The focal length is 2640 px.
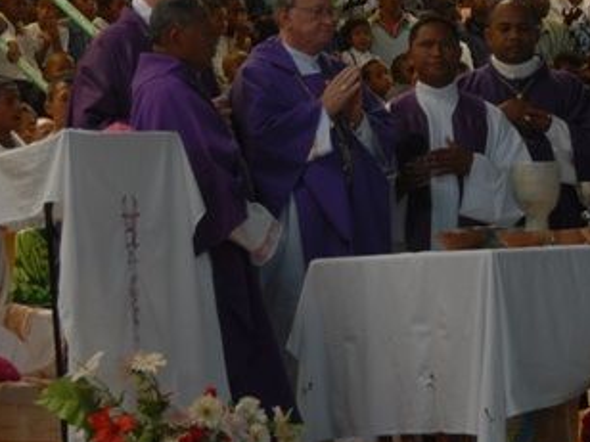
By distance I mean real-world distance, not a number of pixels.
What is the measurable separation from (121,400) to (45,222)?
57 centimetres

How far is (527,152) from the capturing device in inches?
359

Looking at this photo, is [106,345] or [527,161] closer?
[106,345]

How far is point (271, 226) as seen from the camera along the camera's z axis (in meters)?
7.81

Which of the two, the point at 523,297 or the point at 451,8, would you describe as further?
the point at 451,8

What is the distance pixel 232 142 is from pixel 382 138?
1074 mm

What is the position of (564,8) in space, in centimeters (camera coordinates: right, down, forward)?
(176, -139, 1722)

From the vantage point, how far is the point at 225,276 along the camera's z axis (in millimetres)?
7743

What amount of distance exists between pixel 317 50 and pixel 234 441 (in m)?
1.87

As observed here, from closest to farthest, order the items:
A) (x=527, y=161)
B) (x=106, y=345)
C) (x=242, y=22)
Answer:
(x=106, y=345), (x=527, y=161), (x=242, y=22)

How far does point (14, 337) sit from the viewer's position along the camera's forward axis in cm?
855

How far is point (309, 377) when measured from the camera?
777 centimetres

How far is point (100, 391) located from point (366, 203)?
1.78 m

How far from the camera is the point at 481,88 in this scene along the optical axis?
9401 mm

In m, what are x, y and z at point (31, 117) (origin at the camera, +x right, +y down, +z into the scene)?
(-1.19, -0.47, 11.92)

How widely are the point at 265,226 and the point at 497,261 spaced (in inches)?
31.7

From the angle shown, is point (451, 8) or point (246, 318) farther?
point (451, 8)

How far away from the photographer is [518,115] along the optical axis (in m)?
9.05

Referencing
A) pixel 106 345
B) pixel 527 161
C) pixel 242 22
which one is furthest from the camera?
pixel 242 22

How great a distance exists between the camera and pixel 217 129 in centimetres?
767

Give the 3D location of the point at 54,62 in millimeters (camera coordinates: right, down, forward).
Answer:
(-1198, -792, 13147)

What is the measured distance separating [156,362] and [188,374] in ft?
2.03

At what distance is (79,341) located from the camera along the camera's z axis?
7.13m
